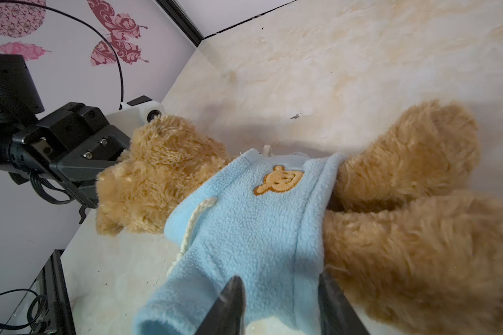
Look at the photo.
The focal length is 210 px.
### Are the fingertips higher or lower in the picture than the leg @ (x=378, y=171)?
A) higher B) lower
B

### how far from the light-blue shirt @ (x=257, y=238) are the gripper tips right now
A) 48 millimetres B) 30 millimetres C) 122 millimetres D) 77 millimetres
B

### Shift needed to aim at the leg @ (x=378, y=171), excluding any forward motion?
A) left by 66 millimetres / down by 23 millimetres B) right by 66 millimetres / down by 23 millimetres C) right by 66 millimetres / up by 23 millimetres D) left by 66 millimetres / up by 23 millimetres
C

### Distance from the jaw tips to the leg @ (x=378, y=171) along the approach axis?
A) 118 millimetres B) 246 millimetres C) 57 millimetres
C

